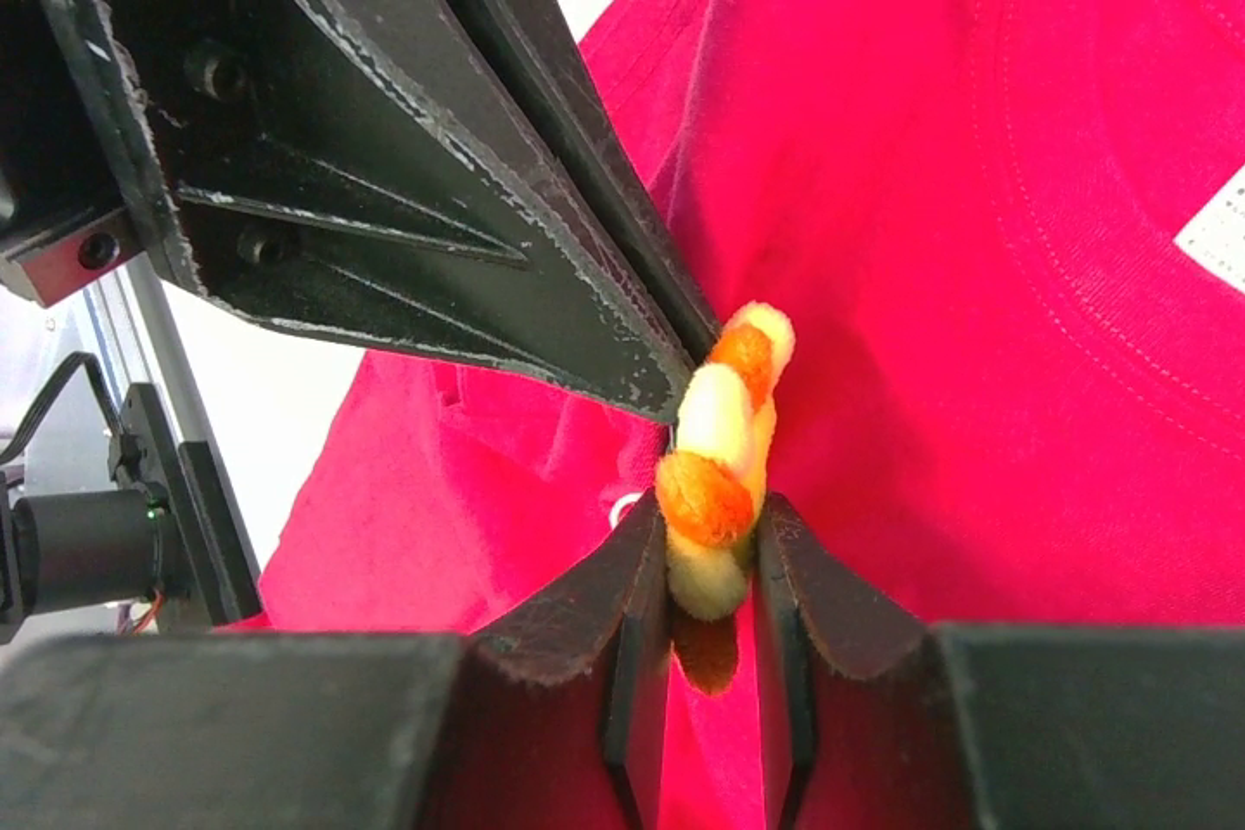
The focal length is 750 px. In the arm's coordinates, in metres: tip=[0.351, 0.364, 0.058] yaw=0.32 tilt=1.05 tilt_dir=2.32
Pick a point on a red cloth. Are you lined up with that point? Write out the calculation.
Red cloth: pixel (1086, 448)
Spot straight below the gripper: (810, 494)
Gap right in the picture ~ 0.062 m
Gap up in the picture ~ 0.011 m
Picture right, in the arm's axes = (cos(yaw), sin(yaw)) = (cos(0.32), sin(0.32)) = (0.949, 0.315)
Picture up, in the arm's axes = (-sin(yaw), cos(yaw)) = (-0.315, 0.949)
Move = gap right * picture right + gap up * picture up = 0.062 * (0.949, 0.315) + 0.011 * (-0.315, 0.949) = (0.055, 0.030) m
Target = tip + move = (0.351, 0.364) + (0.055, 0.030) = (0.406, 0.394) m
Distance to move = sqrt(0.055**2 + 0.030**2) = 0.063 m
Lined up (within 0.02 m)? 0.063 >= 0.02, so no
